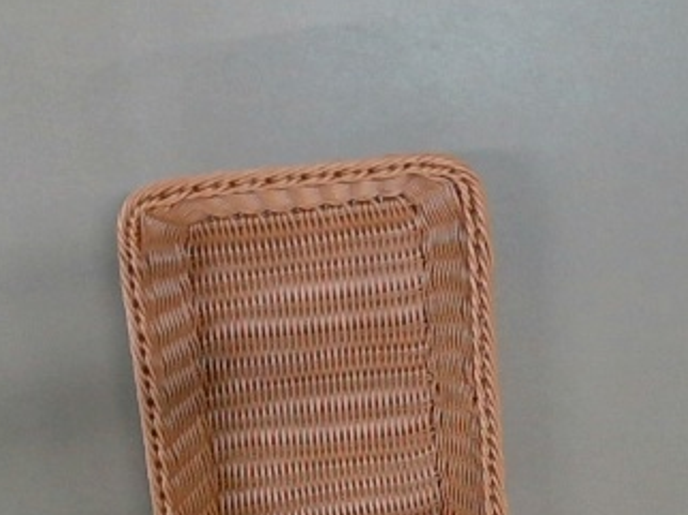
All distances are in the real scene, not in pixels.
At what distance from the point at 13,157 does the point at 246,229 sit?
173 mm

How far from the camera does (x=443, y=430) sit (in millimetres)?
610

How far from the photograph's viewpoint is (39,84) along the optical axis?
572mm

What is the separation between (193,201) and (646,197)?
0.32m

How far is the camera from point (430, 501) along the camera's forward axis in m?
0.63

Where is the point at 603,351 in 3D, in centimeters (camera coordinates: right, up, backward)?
(19.1, -6.9, -61.5)

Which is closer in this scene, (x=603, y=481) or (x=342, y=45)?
(x=342, y=45)

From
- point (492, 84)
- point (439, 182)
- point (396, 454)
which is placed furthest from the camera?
point (396, 454)

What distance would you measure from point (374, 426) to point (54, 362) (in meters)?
0.24

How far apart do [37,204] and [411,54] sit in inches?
11.25

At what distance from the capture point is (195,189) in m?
0.55

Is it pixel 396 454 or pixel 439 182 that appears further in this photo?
pixel 396 454

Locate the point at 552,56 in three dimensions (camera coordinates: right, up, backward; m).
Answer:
(0.145, 0.140, -0.579)

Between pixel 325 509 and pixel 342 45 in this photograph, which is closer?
pixel 342 45

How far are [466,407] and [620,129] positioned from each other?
224 mm

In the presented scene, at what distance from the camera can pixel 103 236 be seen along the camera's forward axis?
0.59 metres

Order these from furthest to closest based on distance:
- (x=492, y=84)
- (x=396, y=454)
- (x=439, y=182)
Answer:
(x=396, y=454) → (x=492, y=84) → (x=439, y=182)

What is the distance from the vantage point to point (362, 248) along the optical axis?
0.59 meters

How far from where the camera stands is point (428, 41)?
575mm

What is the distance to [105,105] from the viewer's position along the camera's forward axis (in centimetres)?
57.6

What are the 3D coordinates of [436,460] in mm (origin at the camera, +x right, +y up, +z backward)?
(69, -152, -622)

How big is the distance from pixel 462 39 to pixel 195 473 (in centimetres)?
36.3

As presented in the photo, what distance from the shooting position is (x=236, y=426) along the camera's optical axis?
613mm
